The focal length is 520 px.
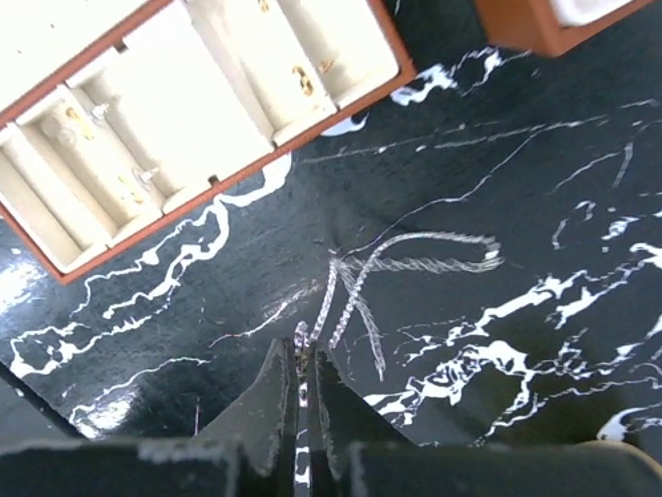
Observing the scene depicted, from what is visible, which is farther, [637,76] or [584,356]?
[584,356]

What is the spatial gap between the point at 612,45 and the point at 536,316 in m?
0.113

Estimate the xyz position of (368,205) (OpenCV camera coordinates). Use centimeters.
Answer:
(1.5, -1.7, 21.5)

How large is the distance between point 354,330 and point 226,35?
0.134m

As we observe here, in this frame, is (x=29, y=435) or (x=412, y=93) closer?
(x=412, y=93)

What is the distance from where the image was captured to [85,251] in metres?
0.207

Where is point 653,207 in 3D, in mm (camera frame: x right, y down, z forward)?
(131, -16, 217)

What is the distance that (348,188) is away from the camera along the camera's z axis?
21.2cm

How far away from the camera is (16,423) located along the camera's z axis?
0.261 m

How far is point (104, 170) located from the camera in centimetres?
20.3

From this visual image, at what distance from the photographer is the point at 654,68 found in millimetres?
195

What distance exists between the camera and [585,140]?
0.205 meters

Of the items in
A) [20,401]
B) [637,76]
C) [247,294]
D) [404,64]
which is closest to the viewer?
[404,64]

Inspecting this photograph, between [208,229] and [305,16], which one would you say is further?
[208,229]

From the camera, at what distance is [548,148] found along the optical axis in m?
0.207

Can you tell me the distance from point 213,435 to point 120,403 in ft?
0.679

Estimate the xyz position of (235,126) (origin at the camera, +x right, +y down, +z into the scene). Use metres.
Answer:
(-0.036, -0.045, 0.197)

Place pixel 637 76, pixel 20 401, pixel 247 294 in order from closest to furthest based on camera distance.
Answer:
pixel 637 76 → pixel 247 294 → pixel 20 401

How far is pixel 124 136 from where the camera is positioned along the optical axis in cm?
19.9

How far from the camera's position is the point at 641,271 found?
0.751ft

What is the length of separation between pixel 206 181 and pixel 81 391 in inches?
5.60

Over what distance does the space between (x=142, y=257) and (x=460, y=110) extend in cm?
14.4

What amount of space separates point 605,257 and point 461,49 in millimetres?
108
